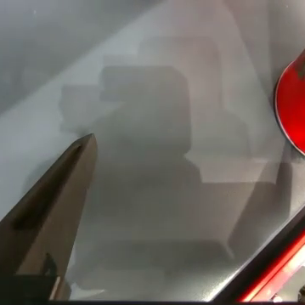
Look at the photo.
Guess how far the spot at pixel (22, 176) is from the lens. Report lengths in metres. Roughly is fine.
~0.15 metres
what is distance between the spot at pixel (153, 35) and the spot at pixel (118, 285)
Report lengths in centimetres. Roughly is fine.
~13 centimetres
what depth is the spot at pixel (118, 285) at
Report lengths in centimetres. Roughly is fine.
~13 centimetres
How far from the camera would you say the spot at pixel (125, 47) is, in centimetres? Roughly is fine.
~16 centimetres
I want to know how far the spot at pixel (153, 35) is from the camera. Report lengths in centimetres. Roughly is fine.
~16 centimetres
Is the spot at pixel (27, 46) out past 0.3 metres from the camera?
no
